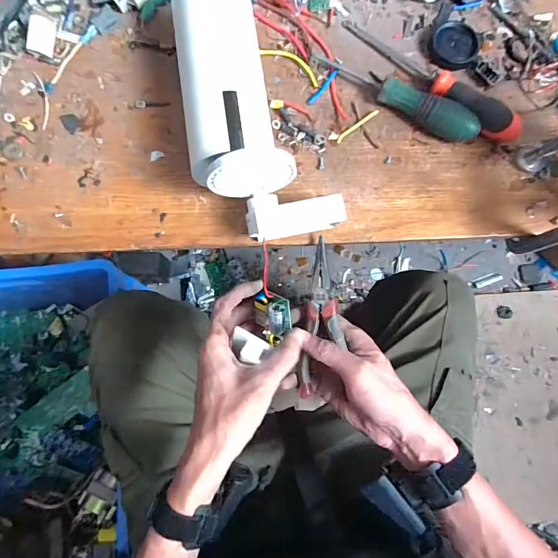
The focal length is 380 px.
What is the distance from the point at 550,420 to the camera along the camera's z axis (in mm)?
1042

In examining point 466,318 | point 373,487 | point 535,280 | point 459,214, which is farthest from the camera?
point 535,280

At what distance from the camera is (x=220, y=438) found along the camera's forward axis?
0.31 m

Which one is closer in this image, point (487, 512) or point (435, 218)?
point (487, 512)

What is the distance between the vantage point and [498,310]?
110.3cm

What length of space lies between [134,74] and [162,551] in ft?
1.49

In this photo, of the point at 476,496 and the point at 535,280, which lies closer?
the point at 476,496

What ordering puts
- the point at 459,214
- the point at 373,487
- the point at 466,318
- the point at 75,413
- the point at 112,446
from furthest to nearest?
the point at 75,413 → the point at 466,318 → the point at 112,446 → the point at 459,214 → the point at 373,487

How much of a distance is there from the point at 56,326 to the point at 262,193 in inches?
32.65

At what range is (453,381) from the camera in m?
0.50

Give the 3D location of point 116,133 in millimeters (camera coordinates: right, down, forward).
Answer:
(-170, -152, 395)

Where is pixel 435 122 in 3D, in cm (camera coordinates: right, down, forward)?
(16.2, -16.2, 39.0)

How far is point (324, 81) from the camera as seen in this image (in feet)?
1.36

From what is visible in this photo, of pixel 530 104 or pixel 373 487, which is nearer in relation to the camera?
pixel 373 487

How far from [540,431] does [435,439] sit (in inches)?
37.41

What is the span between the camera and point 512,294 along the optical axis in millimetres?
1113

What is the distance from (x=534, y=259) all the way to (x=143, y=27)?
48.05 inches

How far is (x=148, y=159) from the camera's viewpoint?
39.3 cm

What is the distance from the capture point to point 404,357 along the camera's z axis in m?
0.53

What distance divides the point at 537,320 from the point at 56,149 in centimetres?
123.6

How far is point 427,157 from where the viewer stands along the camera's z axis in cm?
40.8

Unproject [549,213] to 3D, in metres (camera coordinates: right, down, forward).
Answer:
(0.296, -0.071, 0.411)

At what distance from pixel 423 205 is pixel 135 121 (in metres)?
0.32
